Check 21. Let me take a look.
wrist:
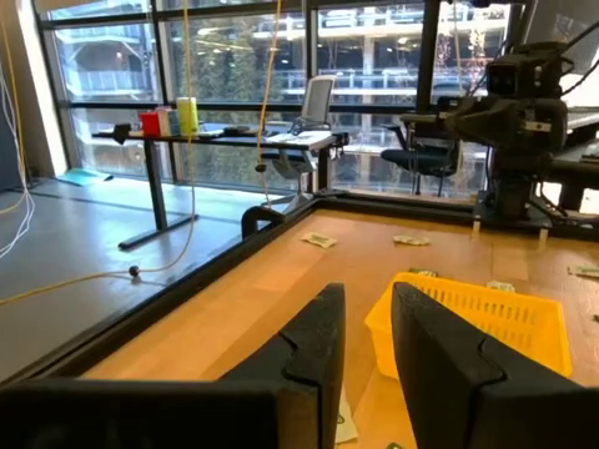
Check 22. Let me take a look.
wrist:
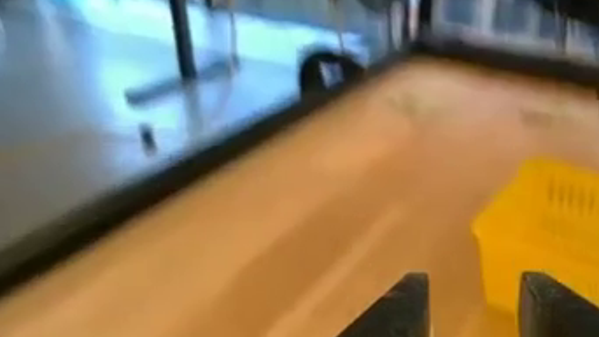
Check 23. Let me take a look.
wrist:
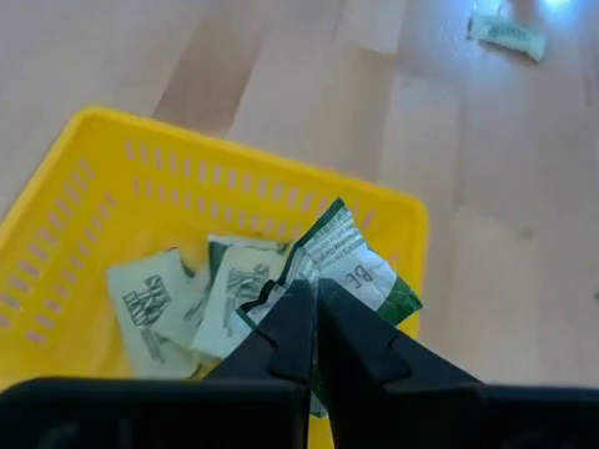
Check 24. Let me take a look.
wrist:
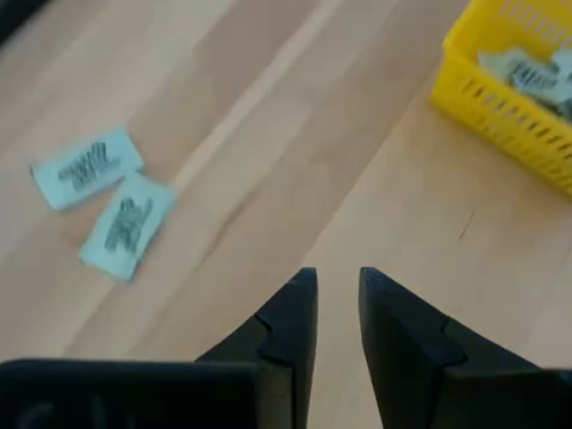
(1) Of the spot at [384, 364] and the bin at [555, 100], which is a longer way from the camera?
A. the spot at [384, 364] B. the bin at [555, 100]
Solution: B
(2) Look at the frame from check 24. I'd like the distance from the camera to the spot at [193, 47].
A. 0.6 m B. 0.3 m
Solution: B
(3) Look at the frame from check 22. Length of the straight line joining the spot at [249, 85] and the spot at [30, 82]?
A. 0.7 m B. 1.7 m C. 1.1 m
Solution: C
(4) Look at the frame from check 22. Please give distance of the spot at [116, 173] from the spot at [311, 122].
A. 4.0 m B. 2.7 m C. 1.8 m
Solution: C
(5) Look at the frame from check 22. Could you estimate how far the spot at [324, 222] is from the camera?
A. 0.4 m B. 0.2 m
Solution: A
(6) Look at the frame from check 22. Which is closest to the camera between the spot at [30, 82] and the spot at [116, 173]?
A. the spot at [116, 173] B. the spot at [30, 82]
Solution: A
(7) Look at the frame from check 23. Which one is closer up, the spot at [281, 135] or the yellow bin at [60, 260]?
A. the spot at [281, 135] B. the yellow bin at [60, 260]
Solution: B
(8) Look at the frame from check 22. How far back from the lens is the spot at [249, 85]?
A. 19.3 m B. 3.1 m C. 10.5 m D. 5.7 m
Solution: B
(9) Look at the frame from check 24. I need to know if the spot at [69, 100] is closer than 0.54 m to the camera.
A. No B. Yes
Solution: B
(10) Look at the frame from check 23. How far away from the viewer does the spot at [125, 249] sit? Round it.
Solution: 0.2 m
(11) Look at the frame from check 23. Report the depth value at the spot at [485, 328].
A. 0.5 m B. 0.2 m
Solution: B
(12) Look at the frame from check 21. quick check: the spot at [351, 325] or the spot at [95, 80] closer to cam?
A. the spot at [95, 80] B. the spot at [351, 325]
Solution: B
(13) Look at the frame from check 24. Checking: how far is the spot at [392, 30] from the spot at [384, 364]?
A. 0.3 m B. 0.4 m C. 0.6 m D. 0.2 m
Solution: A
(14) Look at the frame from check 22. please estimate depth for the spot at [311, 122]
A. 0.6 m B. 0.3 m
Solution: A
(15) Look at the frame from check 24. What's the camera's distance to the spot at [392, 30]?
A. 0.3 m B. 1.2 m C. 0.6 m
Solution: A
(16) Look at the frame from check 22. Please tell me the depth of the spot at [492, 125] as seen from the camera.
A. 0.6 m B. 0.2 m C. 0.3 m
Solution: A
